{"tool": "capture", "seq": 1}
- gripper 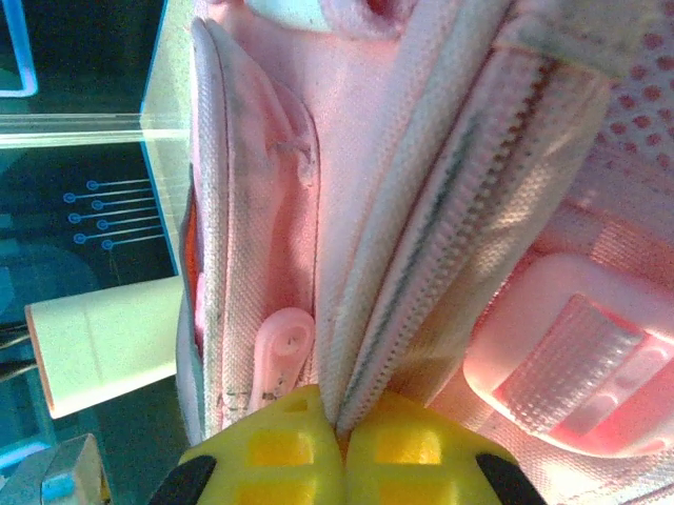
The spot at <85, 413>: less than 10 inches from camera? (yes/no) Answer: no
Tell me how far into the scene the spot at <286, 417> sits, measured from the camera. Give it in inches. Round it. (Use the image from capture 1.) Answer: 3
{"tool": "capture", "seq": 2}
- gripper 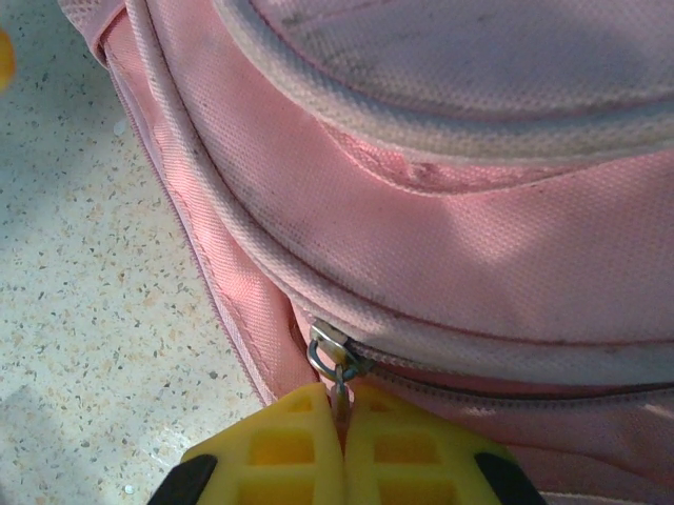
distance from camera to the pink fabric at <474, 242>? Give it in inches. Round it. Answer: 3
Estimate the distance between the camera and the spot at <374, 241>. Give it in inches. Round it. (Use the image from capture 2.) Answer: 3
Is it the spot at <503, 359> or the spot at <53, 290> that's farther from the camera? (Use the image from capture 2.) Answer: spot at <53, 290>
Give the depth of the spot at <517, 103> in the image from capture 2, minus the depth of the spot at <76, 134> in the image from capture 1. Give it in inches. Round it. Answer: -25
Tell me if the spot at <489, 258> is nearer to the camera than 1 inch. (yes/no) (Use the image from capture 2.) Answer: no
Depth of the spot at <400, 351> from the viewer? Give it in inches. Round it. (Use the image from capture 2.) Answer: 3
